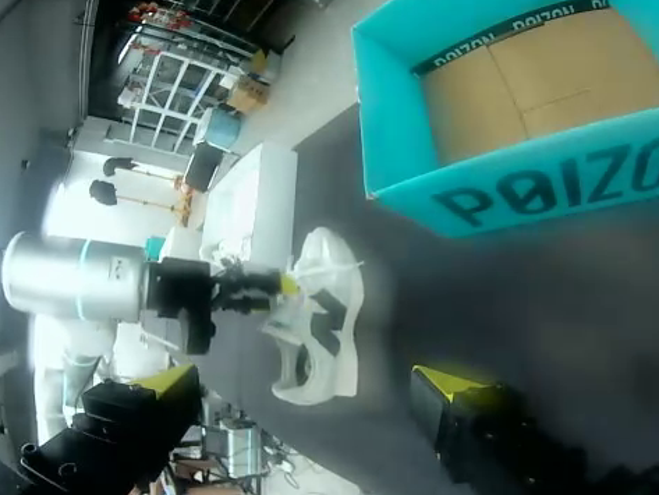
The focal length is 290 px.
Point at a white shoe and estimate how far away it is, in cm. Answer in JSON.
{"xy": [309, 324], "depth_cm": 42.2}
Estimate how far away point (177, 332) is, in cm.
143.5
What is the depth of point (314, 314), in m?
0.43
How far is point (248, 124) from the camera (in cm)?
328.6
